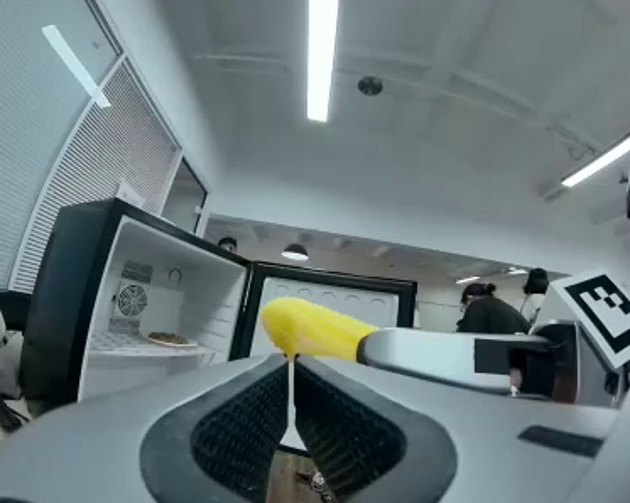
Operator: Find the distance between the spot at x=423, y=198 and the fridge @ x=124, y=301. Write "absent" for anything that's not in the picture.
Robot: 3.55 m
